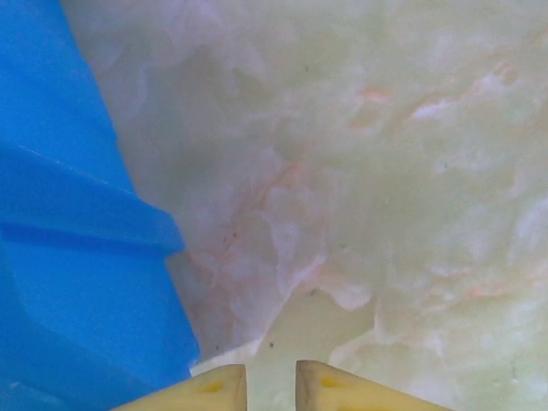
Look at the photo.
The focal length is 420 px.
The camera sees the surface at (201, 135) at a depth of 171 mm.
Measured point to point, the surface at (534, 391) and the surface at (520, 172) are 77 mm apart.
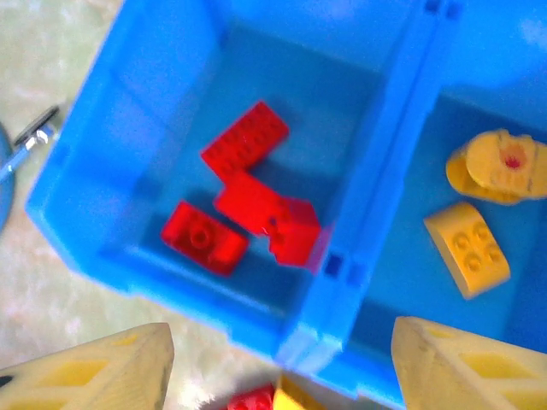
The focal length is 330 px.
The camera sees the surface at (296, 213) at a depth of 215 mm.
Measured point to point, the surface at (93, 345) and the surface at (302, 338) are 97 mm apart.
